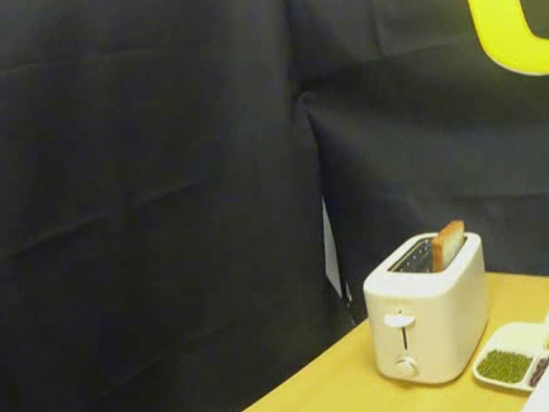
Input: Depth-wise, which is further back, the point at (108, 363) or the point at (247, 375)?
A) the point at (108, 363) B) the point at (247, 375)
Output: B
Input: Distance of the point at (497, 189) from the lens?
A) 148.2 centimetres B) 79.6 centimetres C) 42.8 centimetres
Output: B
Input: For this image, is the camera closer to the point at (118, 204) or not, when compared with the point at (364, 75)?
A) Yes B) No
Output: A
